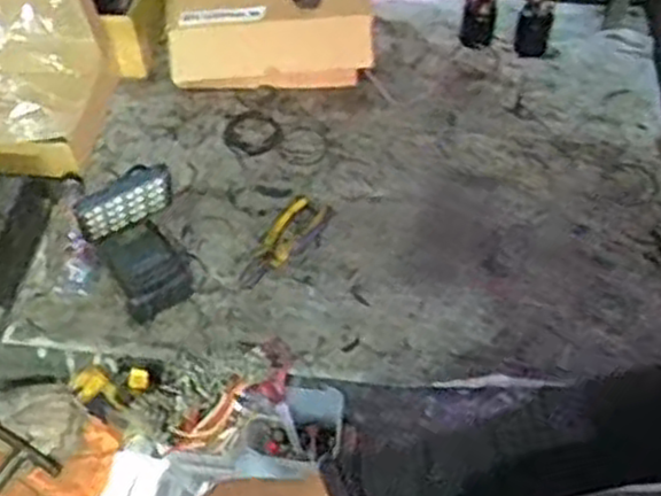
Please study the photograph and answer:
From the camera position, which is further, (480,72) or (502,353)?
(480,72)

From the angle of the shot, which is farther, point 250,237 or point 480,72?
point 480,72

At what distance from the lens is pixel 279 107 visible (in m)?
1.248

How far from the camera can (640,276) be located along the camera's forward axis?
1.070 meters

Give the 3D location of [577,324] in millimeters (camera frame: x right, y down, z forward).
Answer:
(284, 88, 1029)

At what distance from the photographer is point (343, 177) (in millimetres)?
1155

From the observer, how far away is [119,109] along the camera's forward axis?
4.093ft

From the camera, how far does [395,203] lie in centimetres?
112.9

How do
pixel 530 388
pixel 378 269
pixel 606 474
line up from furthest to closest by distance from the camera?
pixel 378 269
pixel 530 388
pixel 606 474

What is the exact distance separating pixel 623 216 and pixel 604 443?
29.01 inches

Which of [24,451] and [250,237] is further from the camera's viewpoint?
[250,237]

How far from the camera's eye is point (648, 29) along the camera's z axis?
1293mm

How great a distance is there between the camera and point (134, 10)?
4.005 feet

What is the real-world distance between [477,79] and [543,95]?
0.309 ft

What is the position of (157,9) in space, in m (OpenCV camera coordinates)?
(-0.242, -0.334, 1.218)

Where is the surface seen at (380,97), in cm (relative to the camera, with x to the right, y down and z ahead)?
(7.0, -21.3, 124.2)

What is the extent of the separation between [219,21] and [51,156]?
283mm

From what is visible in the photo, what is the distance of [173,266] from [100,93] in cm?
38.5

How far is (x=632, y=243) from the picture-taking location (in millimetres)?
1090

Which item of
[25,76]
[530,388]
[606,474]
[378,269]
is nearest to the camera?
[606,474]

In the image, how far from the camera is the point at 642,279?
1.066 metres

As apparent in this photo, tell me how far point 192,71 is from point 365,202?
0.285 metres

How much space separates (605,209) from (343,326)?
1.213ft
